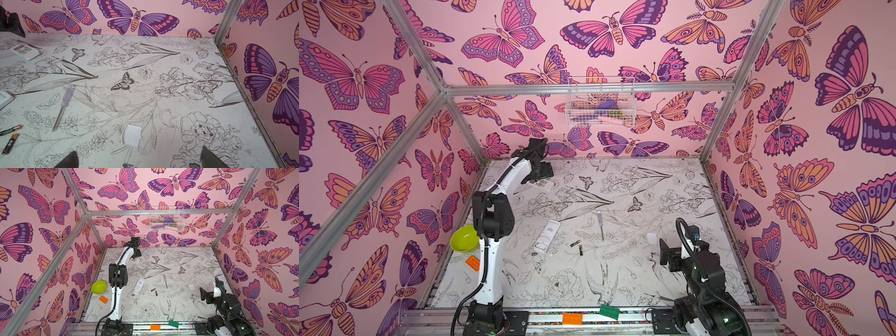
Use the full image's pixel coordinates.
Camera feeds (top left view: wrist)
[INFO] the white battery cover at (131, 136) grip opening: 1.8 inches
